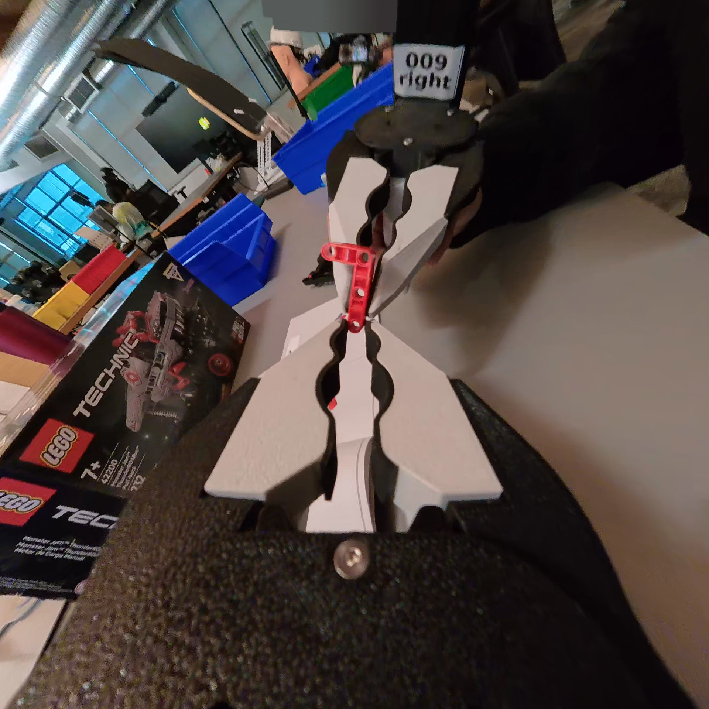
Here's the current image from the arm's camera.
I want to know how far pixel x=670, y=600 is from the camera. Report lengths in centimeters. Depth: 11.1 centimeters.
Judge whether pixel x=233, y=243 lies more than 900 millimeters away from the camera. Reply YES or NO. NO.
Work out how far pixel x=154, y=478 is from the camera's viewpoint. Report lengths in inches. Roughly 2.6 inches from the viewpoint.
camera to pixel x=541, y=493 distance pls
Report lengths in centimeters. About 6.4 centimeters.
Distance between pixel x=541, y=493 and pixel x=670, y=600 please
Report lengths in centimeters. roughly 10.9 centimeters
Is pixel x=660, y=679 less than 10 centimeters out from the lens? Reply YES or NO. YES.
